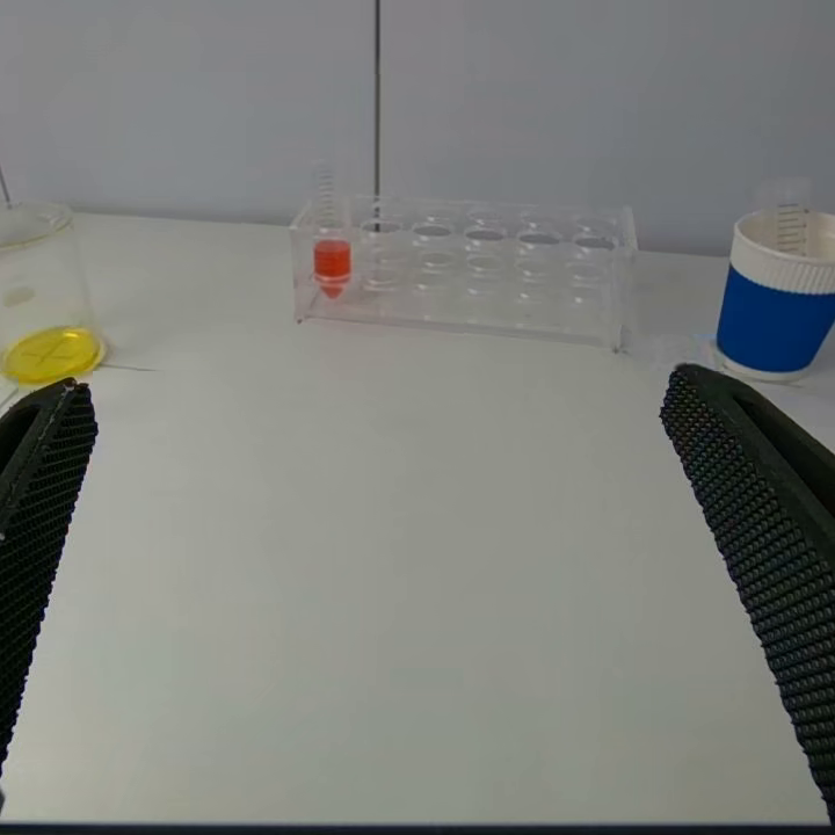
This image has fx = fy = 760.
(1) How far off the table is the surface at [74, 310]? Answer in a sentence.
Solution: The surface at [74, 310] is 1.8 in above the table.
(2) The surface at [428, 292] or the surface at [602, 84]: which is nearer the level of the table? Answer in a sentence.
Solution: The one that's lower is the surface at [428, 292].
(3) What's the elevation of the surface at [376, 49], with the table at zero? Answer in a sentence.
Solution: Measured up from the table, the surface at [376, 49] is at 6.0 in.
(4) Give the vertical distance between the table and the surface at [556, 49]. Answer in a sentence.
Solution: Measured up from the table, the surface at [556, 49] is at 6.1 in.
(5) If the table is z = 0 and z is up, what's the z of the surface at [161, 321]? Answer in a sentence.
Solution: Relative to the table, the height of the surface at [161, 321] is 0.0 in.
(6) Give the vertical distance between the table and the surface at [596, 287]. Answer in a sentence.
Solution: Measured up from the table, the surface at [596, 287] is at 1.0 in.
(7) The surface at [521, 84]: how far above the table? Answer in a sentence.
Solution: The surface at [521, 84] is 5.1 in above the table.
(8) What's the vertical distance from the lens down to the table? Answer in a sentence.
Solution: The camera is 11.3 in above the table.
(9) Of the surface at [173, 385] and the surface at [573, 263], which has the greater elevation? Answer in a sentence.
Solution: The one that's higher is the surface at [573, 263].
